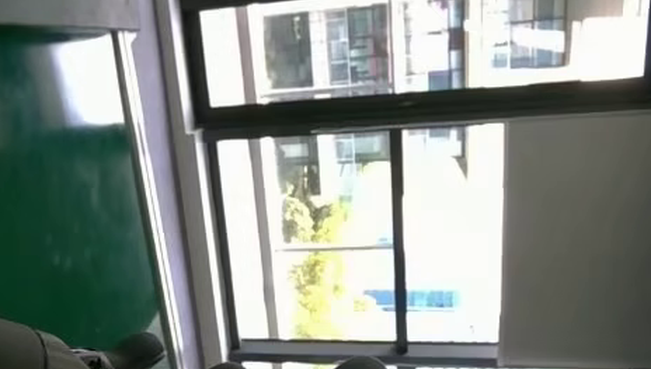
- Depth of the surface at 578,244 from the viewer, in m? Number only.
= 1.275
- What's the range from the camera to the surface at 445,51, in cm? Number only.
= 137.4
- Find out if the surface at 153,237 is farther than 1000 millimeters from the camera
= no
